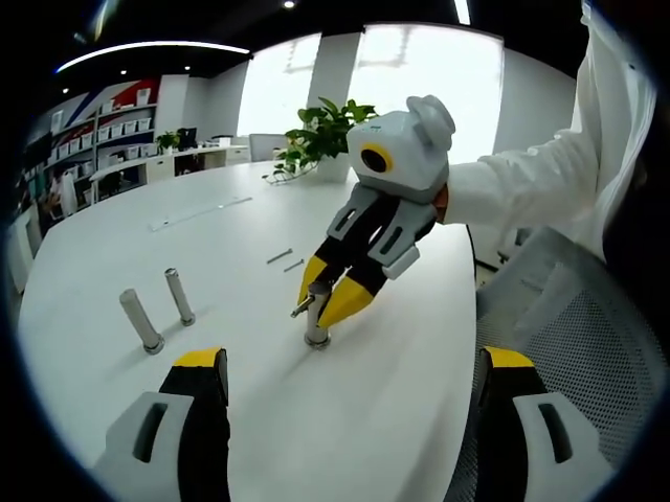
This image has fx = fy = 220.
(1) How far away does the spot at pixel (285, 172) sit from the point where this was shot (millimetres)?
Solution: 689 mm.
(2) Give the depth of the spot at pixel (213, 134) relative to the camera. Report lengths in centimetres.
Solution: 371.7 cm.
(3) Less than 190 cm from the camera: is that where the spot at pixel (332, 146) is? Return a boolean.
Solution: True
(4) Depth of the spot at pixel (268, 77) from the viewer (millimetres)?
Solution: 2711 mm.
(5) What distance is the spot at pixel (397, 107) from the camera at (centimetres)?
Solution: 207.8 cm.
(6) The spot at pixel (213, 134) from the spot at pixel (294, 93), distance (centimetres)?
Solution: 249.0 cm.
